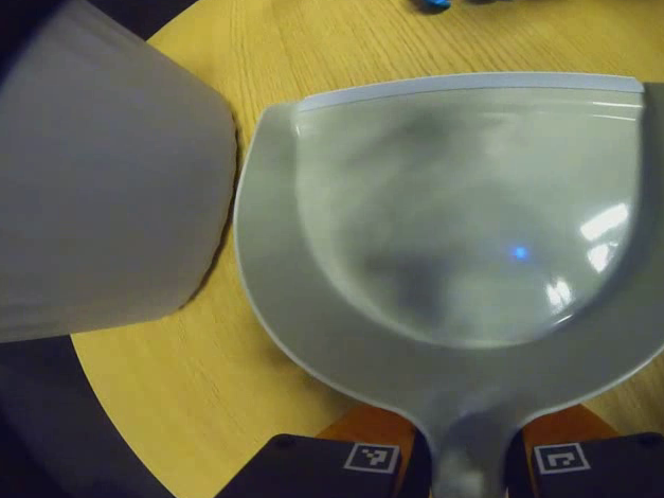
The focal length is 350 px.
how far is it pixel (306, 427) to the grey dustpan at (470, 215)
Answer:
0.163 meters
Pixel (306, 427) or pixel (401, 272), which one's closer?
Answer:
Pixel (401, 272)
How far is pixel (434, 269) from me, looking through this camera?
Answer:
0.144 meters
